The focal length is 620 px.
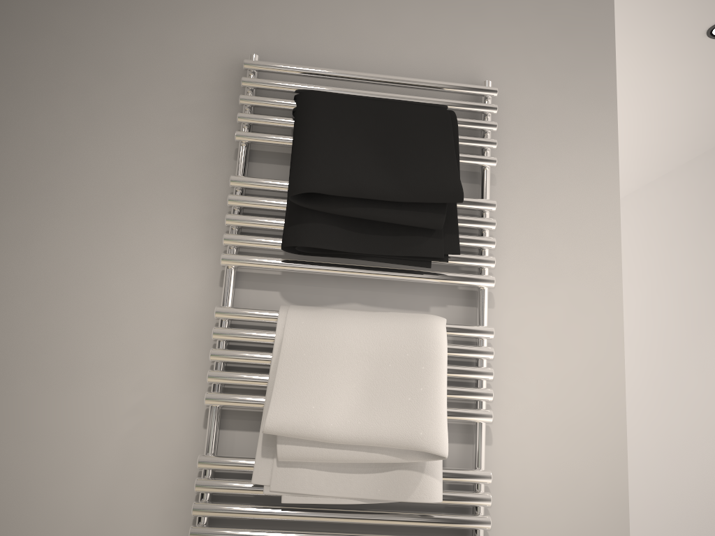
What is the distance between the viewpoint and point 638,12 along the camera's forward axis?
6.43 feet

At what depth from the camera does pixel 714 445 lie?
275 centimetres

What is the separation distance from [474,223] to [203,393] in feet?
1.79

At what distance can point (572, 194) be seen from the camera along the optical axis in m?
1.17

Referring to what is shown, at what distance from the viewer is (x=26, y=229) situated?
1.05 meters

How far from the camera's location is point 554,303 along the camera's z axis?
113 centimetres

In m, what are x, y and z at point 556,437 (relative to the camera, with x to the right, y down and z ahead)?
(0.35, 0.33, 1.07)

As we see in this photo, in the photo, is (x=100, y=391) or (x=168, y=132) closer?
(x=100, y=391)

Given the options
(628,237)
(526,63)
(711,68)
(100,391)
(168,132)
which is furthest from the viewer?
(628,237)

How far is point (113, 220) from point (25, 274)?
0.17 meters

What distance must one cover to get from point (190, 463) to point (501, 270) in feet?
2.06

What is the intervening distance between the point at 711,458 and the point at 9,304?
9.50ft

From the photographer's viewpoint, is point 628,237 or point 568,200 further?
point 628,237

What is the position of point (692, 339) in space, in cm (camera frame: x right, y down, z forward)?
(160, 44, 296)

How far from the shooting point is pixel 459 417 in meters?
1.02

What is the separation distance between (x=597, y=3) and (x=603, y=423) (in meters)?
0.83

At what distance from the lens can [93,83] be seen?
112 cm

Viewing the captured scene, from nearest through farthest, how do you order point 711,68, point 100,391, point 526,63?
1. point 100,391
2. point 526,63
3. point 711,68

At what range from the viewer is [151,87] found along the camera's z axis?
1130 millimetres

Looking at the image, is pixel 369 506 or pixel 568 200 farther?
pixel 568 200

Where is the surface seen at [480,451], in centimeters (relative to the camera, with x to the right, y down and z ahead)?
(21, 34, 103)

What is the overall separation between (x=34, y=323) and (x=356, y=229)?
55 centimetres

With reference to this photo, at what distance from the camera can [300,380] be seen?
3.13ft
